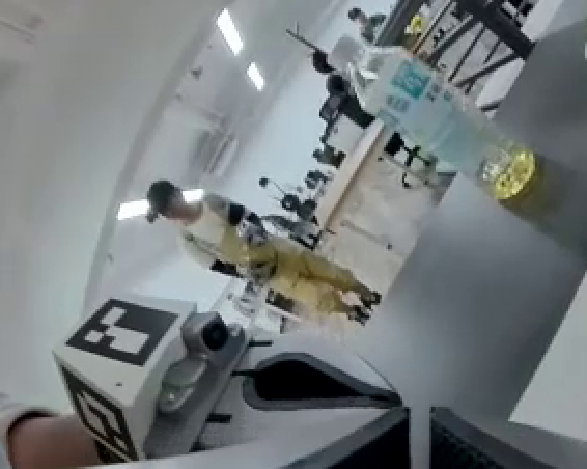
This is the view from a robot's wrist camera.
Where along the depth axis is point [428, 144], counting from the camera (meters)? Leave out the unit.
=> 0.261
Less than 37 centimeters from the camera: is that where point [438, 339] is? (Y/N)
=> Y
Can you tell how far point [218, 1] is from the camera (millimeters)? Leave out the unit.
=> 2161
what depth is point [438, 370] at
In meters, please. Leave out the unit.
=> 0.250
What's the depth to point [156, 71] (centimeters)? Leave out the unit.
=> 223.8
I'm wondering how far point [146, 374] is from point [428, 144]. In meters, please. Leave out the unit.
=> 0.270
